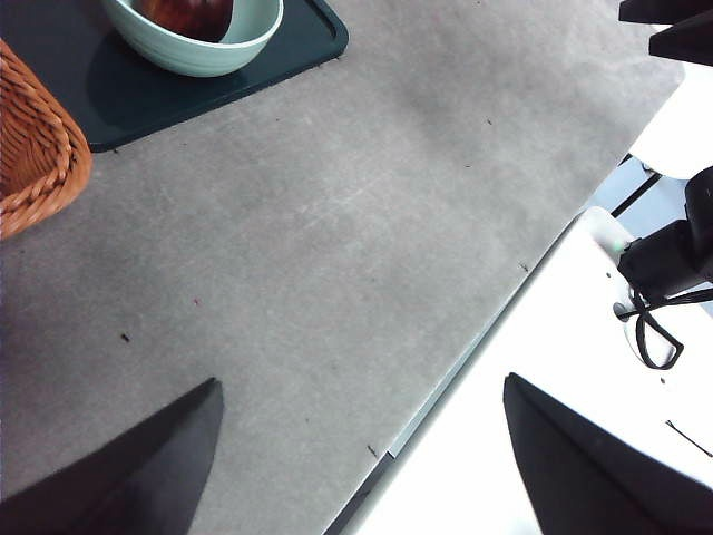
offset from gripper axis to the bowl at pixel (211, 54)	left by 9.9 cm and up by 8.5 cm
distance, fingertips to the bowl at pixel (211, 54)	27.7 cm
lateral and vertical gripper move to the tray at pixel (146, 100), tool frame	left by 14.8 cm and up by 5.7 cm
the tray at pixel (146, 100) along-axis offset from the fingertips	25.5 cm
